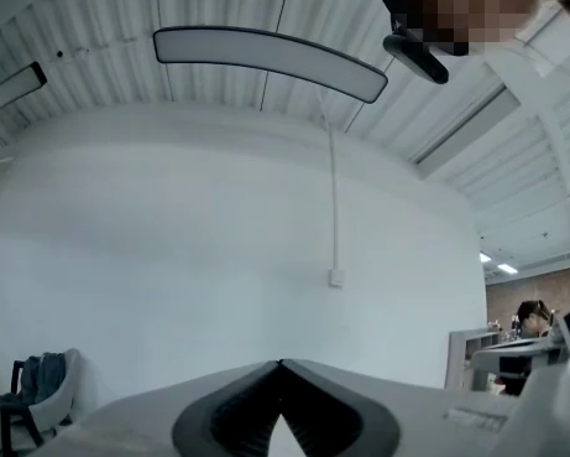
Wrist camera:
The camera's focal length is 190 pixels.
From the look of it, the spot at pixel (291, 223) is 102.4 cm from the camera.
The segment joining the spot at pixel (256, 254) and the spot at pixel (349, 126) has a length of 126.1 cm.
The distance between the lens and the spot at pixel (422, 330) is 98.9 cm.
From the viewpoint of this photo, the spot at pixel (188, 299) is 74.2 cm away.
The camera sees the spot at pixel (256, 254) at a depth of 90.7 cm.
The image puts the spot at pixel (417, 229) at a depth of 129.9 cm.
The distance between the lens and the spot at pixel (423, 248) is 125.1 cm.
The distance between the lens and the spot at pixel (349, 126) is 142.4 cm.
